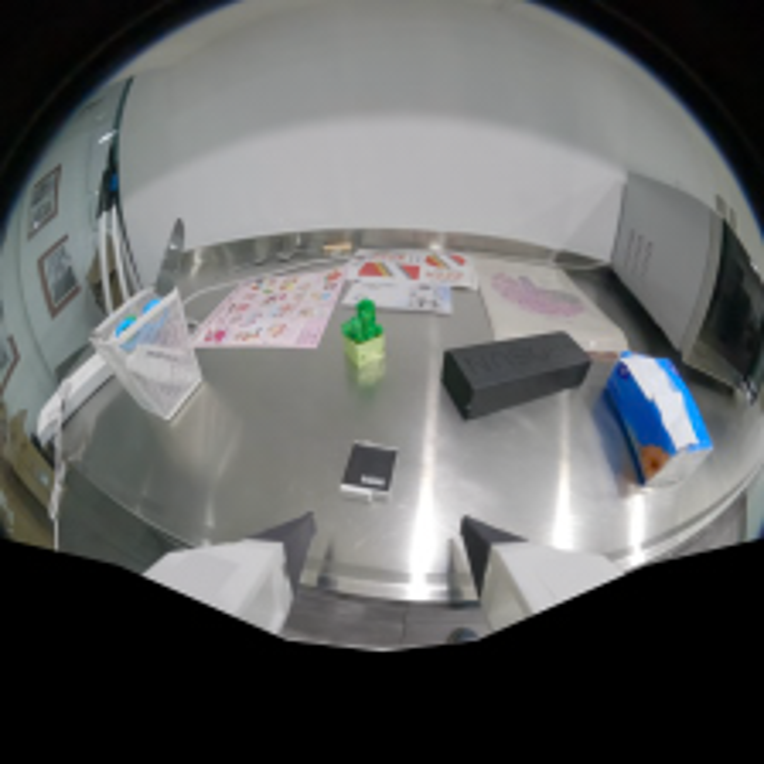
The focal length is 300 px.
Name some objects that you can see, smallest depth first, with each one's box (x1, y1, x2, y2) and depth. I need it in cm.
black rectangular box: [341, 443, 396, 501], 21.0 cm
white mesh basket: [92, 290, 201, 420], 22.2 cm
black rectangular box: [443, 331, 590, 420], 23.8 cm
green cactus figurine: [341, 300, 385, 365], 28.9 cm
pink sticker sheet: [191, 266, 344, 348], 40.0 cm
white printed paper: [341, 283, 454, 314], 40.4 cm
white printed paper: [474, 259, 628, 355], 40.4 cm
white printed paper: [348, 249, 478, 290], 47.7 cm

